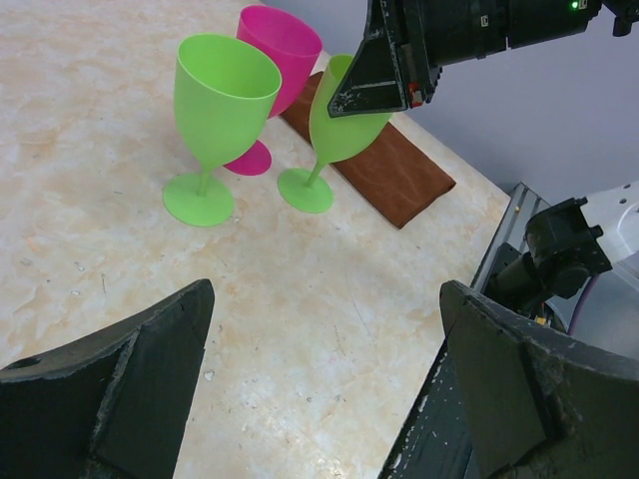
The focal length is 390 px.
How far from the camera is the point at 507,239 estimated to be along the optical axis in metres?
0.612

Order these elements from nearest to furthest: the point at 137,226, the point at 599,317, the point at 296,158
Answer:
the point at 137,226 < the point at 296,158 < the point at 599,317

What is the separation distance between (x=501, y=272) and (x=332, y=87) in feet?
1.075

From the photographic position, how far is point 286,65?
1.182 feet

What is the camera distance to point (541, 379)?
7.9 cm

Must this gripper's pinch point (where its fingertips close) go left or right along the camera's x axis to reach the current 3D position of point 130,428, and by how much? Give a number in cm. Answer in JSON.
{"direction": "left", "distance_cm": 4.5}

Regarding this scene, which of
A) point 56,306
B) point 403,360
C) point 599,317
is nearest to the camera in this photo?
point 56,306

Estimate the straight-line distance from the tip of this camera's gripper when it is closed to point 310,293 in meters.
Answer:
0.264

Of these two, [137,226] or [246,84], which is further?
[137,226]

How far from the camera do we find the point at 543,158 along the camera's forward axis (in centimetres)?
69.8

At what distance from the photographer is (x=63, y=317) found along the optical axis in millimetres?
304

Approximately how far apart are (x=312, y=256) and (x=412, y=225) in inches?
6.95

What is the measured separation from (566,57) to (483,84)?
0.127 metres

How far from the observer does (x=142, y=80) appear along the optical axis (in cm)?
49.9

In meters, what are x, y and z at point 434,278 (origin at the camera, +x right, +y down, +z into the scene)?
(0.141, 0.049, 0.497)

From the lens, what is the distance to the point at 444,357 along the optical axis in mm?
429

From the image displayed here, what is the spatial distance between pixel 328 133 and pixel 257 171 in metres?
0.127

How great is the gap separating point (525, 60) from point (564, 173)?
0.211 metres

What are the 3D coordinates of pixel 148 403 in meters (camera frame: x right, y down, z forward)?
(-0.044, 0.041, 0.097)

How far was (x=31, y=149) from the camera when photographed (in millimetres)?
379

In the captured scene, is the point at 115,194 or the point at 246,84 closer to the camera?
the point at 246,84

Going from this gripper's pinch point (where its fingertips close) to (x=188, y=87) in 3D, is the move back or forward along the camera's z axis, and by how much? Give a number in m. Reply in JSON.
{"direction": "forward", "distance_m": 0.136}

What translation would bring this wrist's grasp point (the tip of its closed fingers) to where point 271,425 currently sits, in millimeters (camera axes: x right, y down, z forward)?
(-45, 133, 169)

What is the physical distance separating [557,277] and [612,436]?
417 millimetres

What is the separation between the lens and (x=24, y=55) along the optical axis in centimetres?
44.7

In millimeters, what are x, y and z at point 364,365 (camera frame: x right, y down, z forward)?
(40, 124, 385)

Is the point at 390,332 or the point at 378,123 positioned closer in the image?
the point at 378,123
